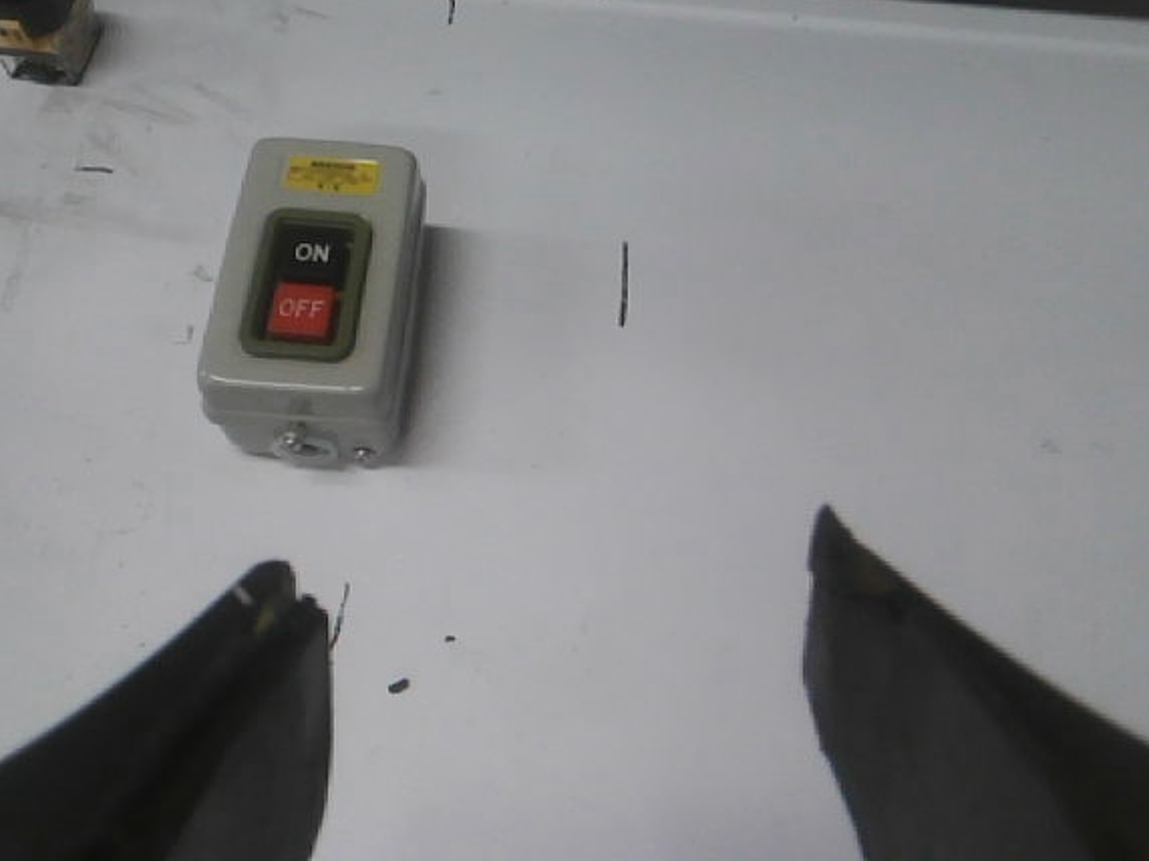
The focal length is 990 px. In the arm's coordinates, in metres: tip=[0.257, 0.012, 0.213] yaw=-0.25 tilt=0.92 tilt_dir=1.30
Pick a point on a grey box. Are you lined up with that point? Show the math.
Grey box: at (312, 304)
Spot straight below the gripper: (549, 837)
Error right in the picture ≈ -0.069 m
Error up in the picture ≈ 0.138 m
Picture right, in the arm's axes = (cos(yaw), sin(yaw)) = (cos(-0.25), sin(-0.25)) = (0.969, -0.247)
Picture up, in the arm's axes = (-sin(yaw), cos(yaw)) = (0.247, 0.969)
Move = error right × picture right + error up × picture up = -0.069 × (0.969, -0.247) + 0.138 × (0.247, 0.969) = (-0.033, 0.151) m
New position = tip + move = (0.257, 0.012) + (-0.033, 0.151) = (0.224, 0.163) m
Distance to move = √((-0.033)² + 0.151²) = 0.155 m
Lined up (within 0.02 m)? 0.155 ≥ 0.02, so no
